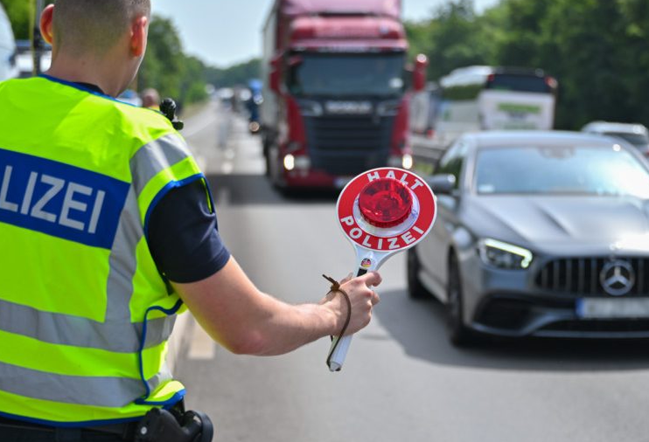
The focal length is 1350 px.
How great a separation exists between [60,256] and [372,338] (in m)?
7.22

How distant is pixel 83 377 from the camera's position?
96.0 inches

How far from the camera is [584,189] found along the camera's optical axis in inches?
391

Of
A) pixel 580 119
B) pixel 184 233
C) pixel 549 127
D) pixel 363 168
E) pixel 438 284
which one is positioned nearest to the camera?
pixel 184 233

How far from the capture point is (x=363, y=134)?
23.5 meters

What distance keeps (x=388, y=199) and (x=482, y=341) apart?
20.9 feet

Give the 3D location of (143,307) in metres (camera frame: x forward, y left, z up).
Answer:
(2.45, 0.33, -0.16)

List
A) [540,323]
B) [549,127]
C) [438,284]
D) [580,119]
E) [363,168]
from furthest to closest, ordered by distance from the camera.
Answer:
[580,119] → [549,127] → [363,168] → [438,284] → [540,323]

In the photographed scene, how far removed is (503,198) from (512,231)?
0.86m

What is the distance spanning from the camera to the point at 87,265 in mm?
2405

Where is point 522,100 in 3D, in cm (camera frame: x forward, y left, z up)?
(4561, -667, 408)

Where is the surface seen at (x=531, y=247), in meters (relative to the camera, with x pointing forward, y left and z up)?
(8.67, -1.33, -0.17)

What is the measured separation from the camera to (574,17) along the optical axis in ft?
260

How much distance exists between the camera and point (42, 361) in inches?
96.4

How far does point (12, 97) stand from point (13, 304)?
15.2 inches

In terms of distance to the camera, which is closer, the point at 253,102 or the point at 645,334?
the point at 645,334

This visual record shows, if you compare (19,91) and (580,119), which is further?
(580,119)

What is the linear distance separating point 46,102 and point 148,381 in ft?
1.79

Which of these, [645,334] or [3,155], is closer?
[3,155]

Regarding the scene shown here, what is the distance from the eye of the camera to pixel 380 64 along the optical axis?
2356cm

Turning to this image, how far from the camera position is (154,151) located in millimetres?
2407

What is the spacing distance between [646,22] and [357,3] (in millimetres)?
39529

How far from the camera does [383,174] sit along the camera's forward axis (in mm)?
3075
